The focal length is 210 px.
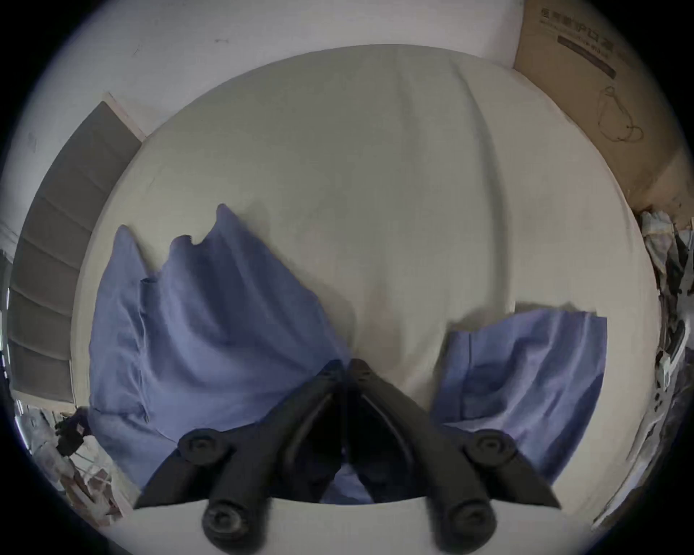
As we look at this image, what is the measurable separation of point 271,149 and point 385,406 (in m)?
0.230

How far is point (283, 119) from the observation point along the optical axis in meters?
0.196

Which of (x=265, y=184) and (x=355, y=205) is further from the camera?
(x=265, y=184)

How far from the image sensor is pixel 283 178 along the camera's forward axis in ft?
0.518

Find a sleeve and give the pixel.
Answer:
(526, 375)

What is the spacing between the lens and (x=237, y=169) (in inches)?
6.93

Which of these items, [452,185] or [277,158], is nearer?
[452,185]

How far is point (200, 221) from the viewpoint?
6.37 inches

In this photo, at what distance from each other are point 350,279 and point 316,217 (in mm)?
53

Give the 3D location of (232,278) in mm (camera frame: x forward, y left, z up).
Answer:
(149, 92, 0)

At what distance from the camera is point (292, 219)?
0.142 metres

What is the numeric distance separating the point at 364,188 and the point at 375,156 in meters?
0.038

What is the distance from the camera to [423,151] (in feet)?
0.481

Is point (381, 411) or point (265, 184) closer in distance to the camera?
point (381, 411)

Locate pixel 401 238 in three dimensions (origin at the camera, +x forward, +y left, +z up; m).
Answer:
(0.125, -0.035, 0.025)

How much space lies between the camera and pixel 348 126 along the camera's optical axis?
0.170 m

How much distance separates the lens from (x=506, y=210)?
0.395 feet

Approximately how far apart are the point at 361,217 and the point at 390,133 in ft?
0.338
